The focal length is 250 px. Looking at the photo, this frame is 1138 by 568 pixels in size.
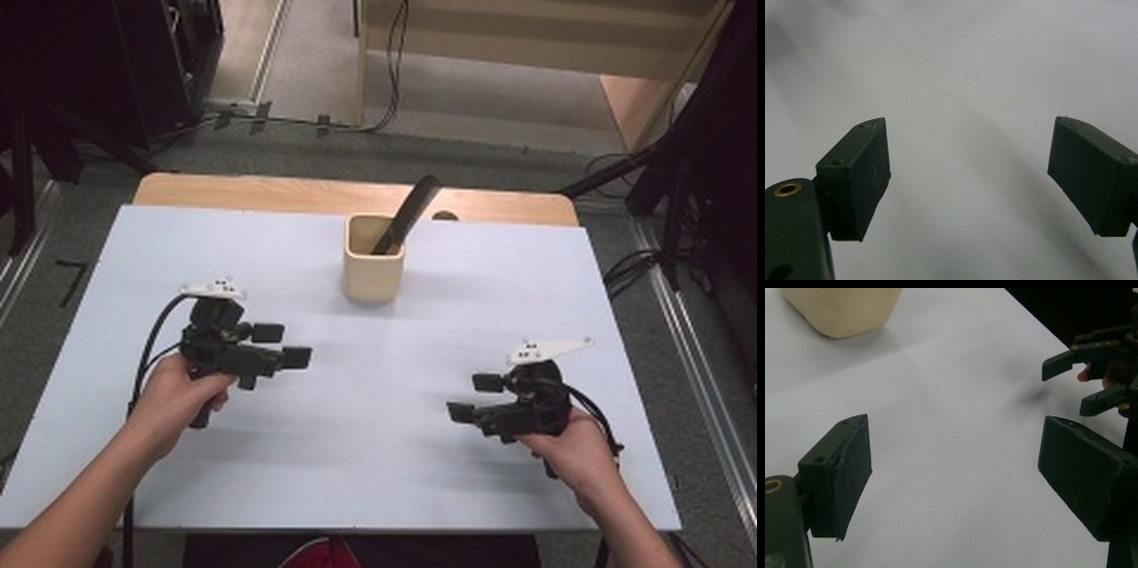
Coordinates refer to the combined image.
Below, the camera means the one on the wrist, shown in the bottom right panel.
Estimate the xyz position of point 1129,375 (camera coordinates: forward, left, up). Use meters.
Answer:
(0.306, -0.202, 0.061)

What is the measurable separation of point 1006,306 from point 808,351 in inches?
14.50

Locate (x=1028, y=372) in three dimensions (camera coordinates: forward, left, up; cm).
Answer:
(37.2, -10.8, 7.9)

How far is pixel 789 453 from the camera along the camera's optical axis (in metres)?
0.153

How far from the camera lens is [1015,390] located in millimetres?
333

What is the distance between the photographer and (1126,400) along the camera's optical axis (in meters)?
0.274

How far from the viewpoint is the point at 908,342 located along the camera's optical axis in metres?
0.273

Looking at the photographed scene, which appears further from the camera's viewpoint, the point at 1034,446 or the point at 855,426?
the point at 1034,446

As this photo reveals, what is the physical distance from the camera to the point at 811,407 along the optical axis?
0.176 metres

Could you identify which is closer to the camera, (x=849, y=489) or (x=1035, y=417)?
(x=849, y=489)

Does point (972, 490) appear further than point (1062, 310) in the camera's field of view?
No

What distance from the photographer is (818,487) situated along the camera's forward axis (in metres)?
0.064

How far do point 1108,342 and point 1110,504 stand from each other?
29.8 centimetres

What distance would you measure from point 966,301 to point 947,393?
0.205 metres

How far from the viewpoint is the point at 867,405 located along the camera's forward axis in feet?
0.667

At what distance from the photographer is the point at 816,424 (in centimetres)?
17.2

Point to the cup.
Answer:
[840, 306]

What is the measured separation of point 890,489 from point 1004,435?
0.144 metres
